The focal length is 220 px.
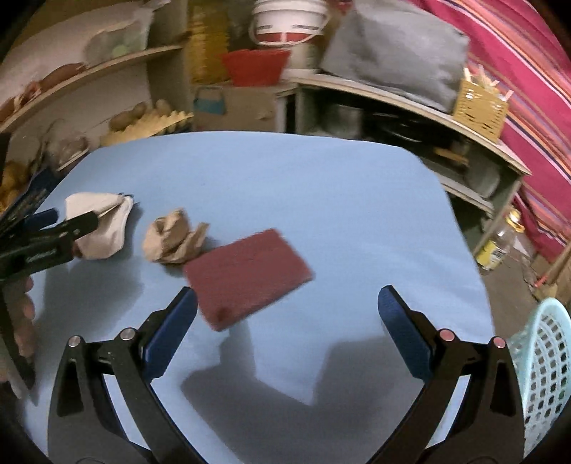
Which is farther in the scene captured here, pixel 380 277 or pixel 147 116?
pixel 147 116

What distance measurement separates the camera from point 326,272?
0.169 m

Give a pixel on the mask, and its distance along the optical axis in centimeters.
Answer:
[104, 228], 17.3 centimeters

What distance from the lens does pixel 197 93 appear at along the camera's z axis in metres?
0.609

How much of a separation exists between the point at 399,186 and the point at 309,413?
0.263m

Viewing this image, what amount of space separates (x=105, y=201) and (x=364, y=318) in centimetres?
26.6

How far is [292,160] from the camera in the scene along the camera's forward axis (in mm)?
284

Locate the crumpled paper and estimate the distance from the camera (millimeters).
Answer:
[171,239], 149 millimeters

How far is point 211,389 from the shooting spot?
105mm

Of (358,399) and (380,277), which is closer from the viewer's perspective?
(358,399)

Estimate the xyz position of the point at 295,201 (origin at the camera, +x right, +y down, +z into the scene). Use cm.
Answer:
(1.1, -2.7, 22.8)

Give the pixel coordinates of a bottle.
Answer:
(500, 243)

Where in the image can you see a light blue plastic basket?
(542, 375)

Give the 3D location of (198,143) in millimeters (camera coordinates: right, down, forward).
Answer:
(-140, -136, 320)

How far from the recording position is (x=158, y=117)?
0.629 meters

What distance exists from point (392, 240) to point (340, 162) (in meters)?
0.139

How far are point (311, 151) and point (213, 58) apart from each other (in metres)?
0.710

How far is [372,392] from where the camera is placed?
0.104m

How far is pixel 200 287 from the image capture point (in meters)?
0.147

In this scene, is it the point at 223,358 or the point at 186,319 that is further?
the point at 223,358

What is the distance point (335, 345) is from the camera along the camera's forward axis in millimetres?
129
